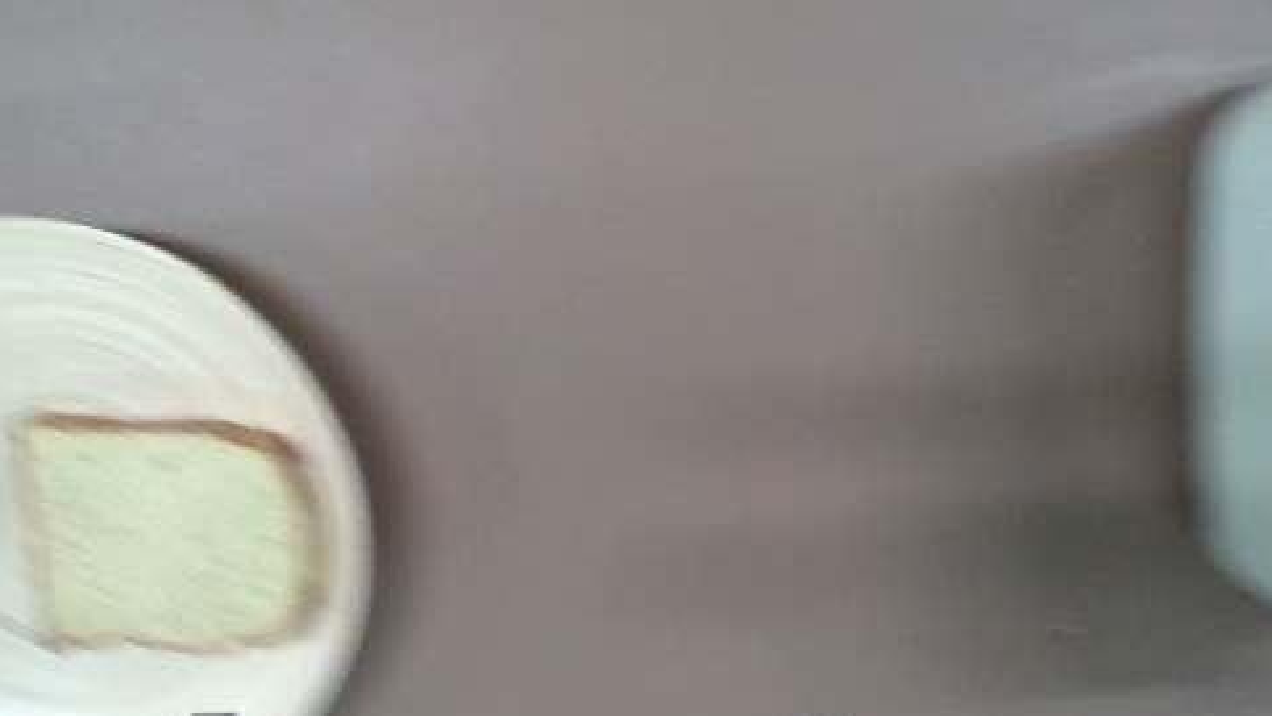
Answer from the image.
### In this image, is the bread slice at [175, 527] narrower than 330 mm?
yep

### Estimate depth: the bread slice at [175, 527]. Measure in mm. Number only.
484

